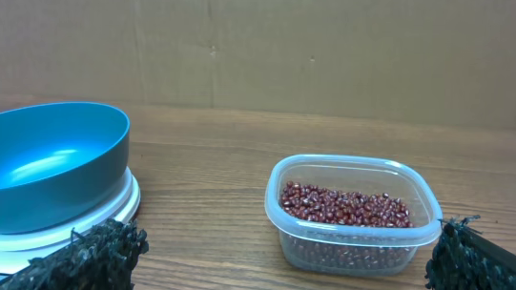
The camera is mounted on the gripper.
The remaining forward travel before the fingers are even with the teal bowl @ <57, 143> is 25.0 centimeters.
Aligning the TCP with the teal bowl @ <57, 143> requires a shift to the left.
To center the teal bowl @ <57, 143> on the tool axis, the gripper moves 27.7 centimeters to the left and 9.9 centimeters down.
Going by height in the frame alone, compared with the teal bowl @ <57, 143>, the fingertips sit lower.
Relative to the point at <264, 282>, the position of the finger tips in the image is higher.
